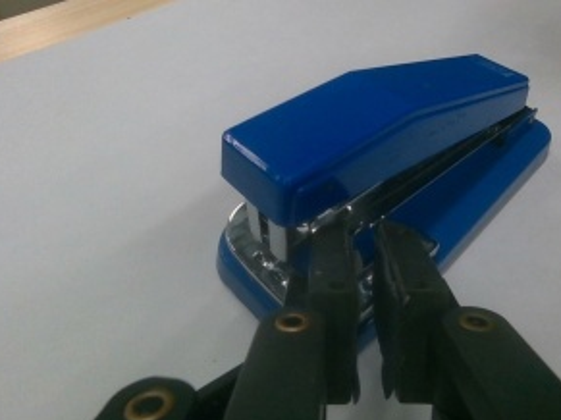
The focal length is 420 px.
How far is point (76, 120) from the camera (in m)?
0.181
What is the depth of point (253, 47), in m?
0.220
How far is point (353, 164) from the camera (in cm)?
9.0
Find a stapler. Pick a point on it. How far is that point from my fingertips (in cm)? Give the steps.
Where the fingertips would meet: at (358, 255), depth ≈ 11.2 cm
Stapler: at (409, 143), depth ≈ 9.6 cm
Forward = object depth - fingertip depth = 9.6 - 11.2 = -1.6 cm
Right of the fingertips ≈ 1.0 cm
Down from the fingertips ≈ -2.7 cm
Straight-line distance = sqrt(forward^2 + right^2 + down^2) = sqrt((-1.6)^2 + 1.0^2 + (-2.7)^2) = 3.3 cm
